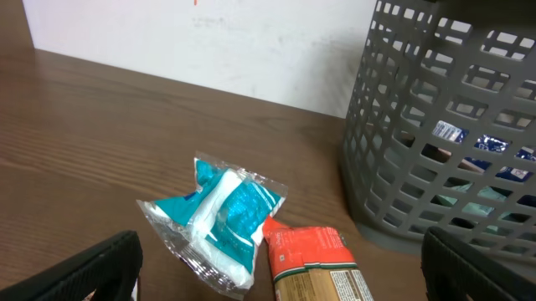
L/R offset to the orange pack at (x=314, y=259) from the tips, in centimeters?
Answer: right 4.0 centimeters
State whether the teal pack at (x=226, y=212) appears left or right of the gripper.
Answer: left
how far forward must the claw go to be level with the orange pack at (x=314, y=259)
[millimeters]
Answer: 105 millimeters
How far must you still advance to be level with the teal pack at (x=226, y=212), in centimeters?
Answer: 13.2 centimeters
